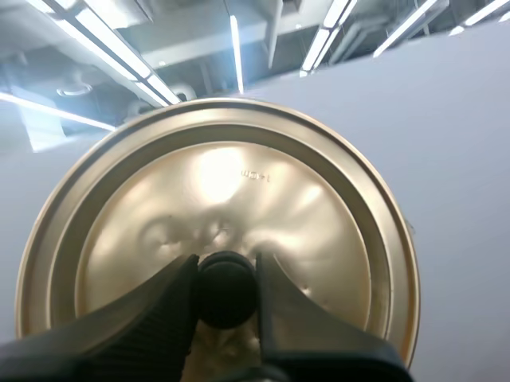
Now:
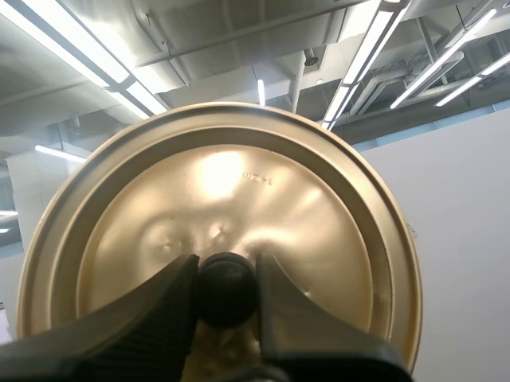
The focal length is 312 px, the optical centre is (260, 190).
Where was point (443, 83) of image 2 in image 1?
[425, 33]
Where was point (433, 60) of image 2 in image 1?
[417, 5]
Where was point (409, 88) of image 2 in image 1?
[390, 37]
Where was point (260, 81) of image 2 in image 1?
[233, 22]
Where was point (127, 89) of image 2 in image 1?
[77, 18]
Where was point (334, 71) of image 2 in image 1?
[314, 13]
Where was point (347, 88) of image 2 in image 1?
[326, 32]
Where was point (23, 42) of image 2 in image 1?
out of view
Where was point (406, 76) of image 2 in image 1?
[389, 23]
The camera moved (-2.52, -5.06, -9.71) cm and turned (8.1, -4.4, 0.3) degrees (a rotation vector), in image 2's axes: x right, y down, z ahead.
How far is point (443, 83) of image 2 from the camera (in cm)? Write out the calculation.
Same point in image 1: (425, 33)
Lens distortion: small
Without the rotation = (425, 33) rotated by (-8.1, 4.4, -0.3) degrees = (445, 79)
Shift in y = 79 - 83 = -4 px, too small to triangulate
Depth: about 497.9 cm
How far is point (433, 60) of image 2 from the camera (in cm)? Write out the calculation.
Same point in image 1: (417, 5)
Lens distortion: small
Without the rotation = (417, 5) rotated by (-8.1, 4.4, -0.3) degrees = (435, 53)
Shift in y = 53 - 60 = -7 px, too small to triangulate
Depth: about 384.2 cm
